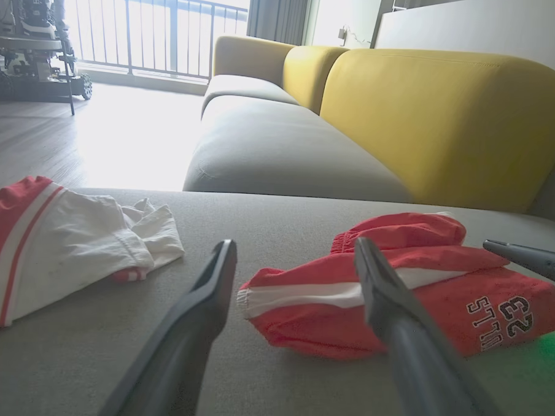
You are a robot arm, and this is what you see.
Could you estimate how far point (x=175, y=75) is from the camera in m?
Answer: 3.74 m
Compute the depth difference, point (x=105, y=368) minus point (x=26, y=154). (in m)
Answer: -1.26 m
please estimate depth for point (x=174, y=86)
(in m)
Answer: 3.62 m
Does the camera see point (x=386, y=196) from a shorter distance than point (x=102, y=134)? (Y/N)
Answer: Y
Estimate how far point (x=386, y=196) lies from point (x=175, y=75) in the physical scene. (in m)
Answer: 3.69 m
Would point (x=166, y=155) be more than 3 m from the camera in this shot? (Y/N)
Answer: N
